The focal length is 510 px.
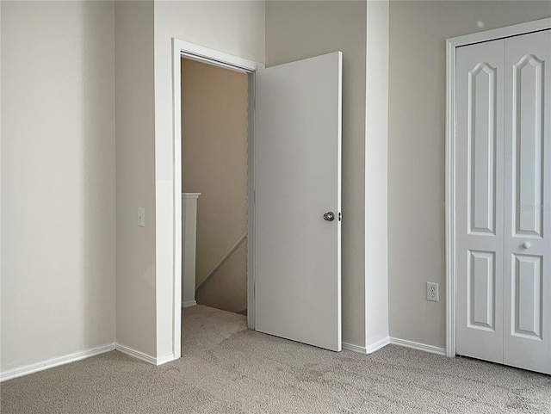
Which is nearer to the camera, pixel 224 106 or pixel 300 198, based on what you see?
pixel 300 198

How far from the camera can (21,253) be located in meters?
2.92

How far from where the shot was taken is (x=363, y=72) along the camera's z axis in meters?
3.28

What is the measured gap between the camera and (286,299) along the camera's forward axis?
3.58 meters

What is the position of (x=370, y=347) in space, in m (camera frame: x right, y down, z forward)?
(0.62, 0.91, 3.31)

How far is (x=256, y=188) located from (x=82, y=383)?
1731mm

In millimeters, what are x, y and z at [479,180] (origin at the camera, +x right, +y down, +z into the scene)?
(1242, -162, 3094)

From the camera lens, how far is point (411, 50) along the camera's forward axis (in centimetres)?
339

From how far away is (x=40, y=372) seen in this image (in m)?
2.97

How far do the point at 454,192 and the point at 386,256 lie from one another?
2.12 ft

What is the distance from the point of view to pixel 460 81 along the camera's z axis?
3.15 metres

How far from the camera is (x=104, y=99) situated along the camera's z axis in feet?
10.9

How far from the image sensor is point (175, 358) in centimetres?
316

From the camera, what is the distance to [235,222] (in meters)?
5.22

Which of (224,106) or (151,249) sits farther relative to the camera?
(224,106)

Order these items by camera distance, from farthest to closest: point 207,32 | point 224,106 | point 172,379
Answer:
1. point 224,106
2. point 207,32
3. point 172,379

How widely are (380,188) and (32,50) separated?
231 cm

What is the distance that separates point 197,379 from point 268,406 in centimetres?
53

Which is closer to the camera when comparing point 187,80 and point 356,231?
point 356,231

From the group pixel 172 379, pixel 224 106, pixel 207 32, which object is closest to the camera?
pixel 172 379

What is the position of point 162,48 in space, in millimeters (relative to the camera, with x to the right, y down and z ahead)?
(-682, -954, 3066)

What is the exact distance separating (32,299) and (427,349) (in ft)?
8.11

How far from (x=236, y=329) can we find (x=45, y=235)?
1546 mm
